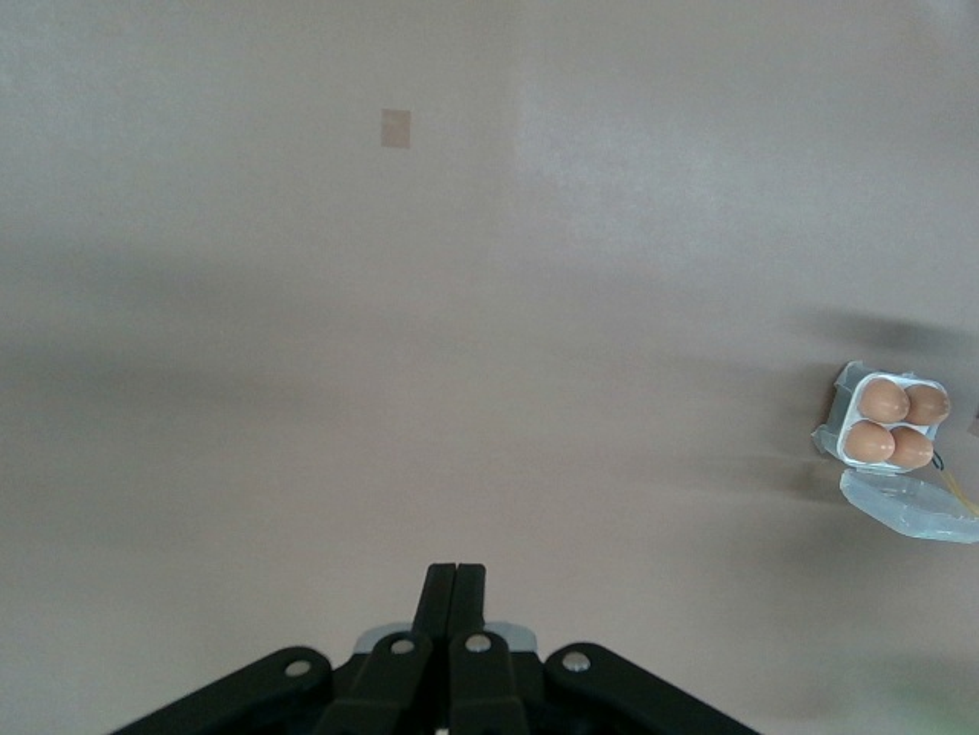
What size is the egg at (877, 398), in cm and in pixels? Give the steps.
Real size ≈ 4.4 cm
Endpoints: (861, 395), (908, 406)
Size in pixels = √((908 - 861)² + (406 - 395)²) = 48 px
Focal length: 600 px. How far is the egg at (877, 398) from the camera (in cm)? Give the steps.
Depth = focal length · real size / size in pixels = 600 · 4.4 / 48 = 55.0 cm
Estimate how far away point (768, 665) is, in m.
0.70
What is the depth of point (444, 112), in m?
0.50
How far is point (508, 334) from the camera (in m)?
0.55
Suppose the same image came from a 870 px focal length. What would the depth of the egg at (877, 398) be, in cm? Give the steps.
Depth = focal length · real size / size in pixels = 870 · 4.4 / 48 = 79.8 cm
